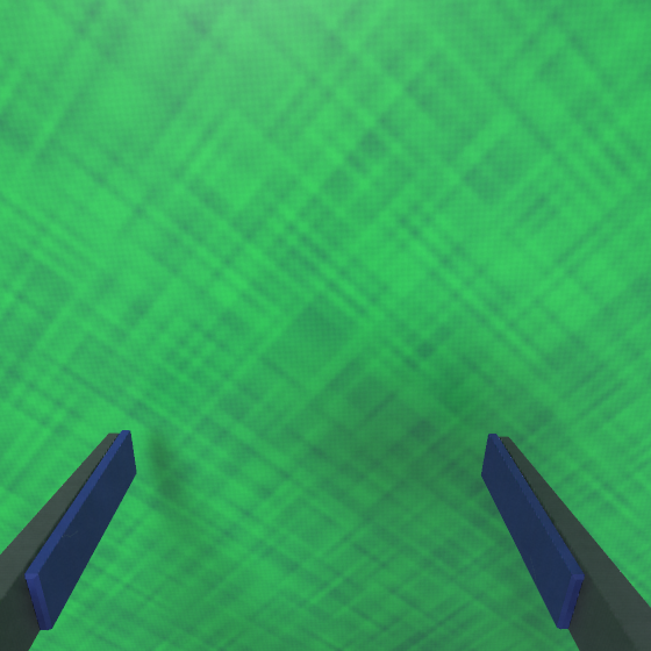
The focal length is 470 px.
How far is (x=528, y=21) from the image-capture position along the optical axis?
79 mm

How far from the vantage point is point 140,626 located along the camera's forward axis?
0.433 ft

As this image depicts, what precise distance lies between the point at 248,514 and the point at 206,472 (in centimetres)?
1.6

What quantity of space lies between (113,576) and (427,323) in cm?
10.6

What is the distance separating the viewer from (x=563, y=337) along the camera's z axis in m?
0.100

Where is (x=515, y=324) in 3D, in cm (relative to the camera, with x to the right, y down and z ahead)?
(4.0, 0.0, 9.9)

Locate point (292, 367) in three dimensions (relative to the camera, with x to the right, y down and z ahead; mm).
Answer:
(-7, 9, 103)

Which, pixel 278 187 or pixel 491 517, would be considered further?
pixel 491 517

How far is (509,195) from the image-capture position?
0.089 metres

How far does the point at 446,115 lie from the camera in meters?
0.084

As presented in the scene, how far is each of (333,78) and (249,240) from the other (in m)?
0.033

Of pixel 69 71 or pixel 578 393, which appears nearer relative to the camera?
pixel 69 71

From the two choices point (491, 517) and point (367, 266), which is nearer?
point (367, 266)

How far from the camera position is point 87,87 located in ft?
0.271

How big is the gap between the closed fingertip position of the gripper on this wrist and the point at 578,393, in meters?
0.061

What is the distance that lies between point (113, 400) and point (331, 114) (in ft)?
0.251

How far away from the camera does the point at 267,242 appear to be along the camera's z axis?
9.3 centimetres

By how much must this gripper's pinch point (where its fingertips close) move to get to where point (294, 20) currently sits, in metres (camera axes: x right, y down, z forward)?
(-0.002, -0.078, -0.019)

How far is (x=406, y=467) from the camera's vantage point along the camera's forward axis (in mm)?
112

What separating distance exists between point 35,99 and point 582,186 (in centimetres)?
10.1

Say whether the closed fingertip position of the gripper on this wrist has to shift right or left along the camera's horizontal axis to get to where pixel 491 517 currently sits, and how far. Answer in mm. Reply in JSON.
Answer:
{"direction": "right", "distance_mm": 45}

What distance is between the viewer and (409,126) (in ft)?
0.278

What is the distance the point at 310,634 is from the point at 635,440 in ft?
0.330

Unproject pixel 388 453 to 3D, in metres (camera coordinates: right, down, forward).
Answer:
(0.015, 0.030, 0.111)
